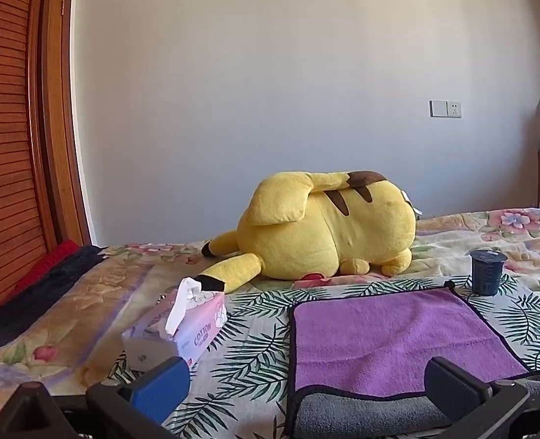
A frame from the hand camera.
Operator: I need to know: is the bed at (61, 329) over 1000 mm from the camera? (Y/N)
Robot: N.
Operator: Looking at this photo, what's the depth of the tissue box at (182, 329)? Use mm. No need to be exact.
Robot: 403
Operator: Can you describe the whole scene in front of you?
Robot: A big yellow plush toy with brown stripes lies on floral fabric against a plain pale wall. In front of it, a leaf-patterned cloth holds a tissue box, a purple cloth with dark edging and a small dark cup. My gripper's fingers show at the bottom, and there is reddish-brown wood at the left.
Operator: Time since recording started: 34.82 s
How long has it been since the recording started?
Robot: It has been 34.82 s since the recording started.
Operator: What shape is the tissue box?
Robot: A rectangular box.
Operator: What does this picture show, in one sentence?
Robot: It shows a large yellow plush toy lying on a surface covered in patterned fabric, with a tissue box, a purple cloth and a dark cup in front of it.
